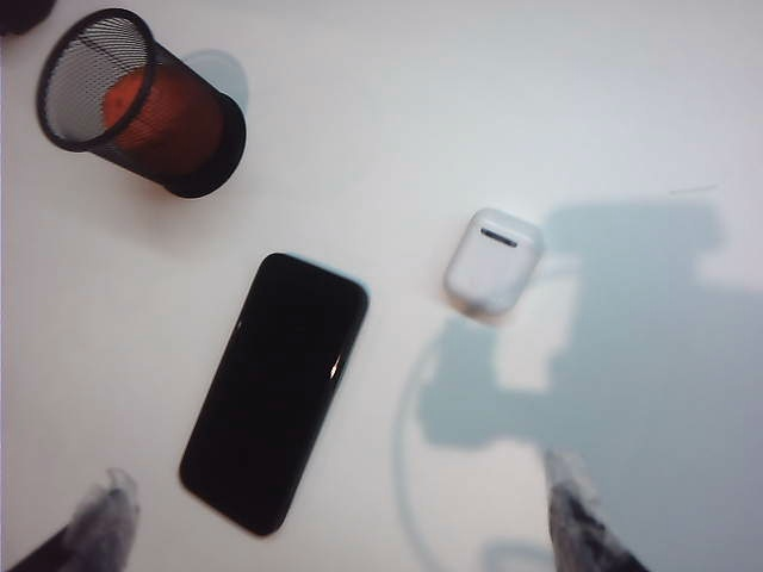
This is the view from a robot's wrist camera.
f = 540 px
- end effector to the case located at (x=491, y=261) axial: 20.1 cm
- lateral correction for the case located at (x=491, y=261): Right
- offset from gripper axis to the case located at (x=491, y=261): Right 6.2 cm; down 6.4 cm
